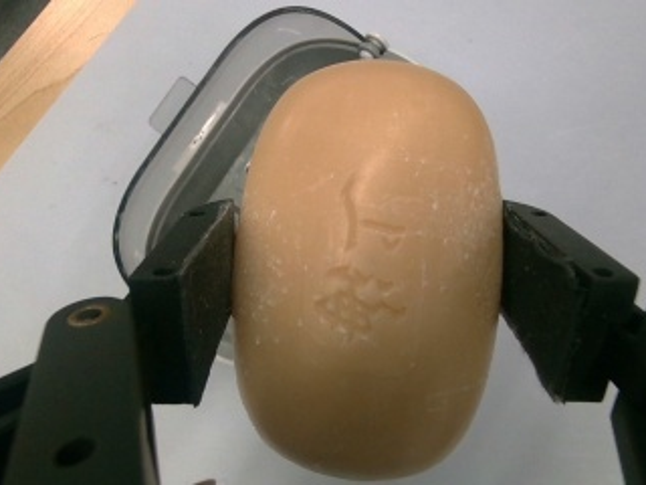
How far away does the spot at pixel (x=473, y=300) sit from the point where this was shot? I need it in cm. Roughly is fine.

That's 8 cm.

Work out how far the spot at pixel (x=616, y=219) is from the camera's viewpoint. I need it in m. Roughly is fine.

I'd estimate 0.19 m.

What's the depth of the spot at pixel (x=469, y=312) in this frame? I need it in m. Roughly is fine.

Approximately 0.08 m.

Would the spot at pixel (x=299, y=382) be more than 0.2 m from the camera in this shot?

no

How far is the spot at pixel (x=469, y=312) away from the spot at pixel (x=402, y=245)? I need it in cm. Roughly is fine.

About 2 cm, straight-line.

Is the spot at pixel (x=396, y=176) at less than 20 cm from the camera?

yes

